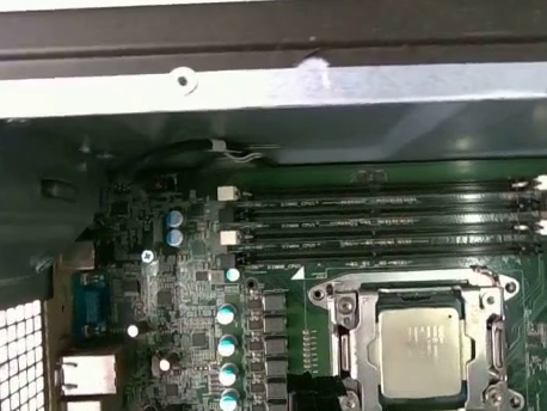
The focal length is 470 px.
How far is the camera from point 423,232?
0.747 feet

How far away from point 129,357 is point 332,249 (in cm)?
11.0

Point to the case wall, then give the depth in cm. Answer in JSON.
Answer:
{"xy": [380, 100], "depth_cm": 8.3}

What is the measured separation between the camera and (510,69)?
8.2 centimetres

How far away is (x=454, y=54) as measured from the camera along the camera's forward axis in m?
0.082

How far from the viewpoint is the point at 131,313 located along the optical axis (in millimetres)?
231

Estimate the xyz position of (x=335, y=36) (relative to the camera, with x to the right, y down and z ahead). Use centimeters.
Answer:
(1.1, -2.9, 8.2)

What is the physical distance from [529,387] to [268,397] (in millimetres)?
128

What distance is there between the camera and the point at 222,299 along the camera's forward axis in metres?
0.230

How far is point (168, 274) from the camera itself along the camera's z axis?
9.10 inches

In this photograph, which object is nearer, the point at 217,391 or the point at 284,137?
the point at 284,137

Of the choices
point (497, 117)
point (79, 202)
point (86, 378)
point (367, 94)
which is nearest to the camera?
point (367, 94)

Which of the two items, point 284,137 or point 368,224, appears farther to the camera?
point 368,224

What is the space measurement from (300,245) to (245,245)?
0.027 m

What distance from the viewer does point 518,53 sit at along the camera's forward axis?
3.25 inches

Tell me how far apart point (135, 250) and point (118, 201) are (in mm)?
25

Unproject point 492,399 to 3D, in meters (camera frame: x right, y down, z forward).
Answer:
(0.105, 0.093, 0.220)

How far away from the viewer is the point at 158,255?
0.232 m
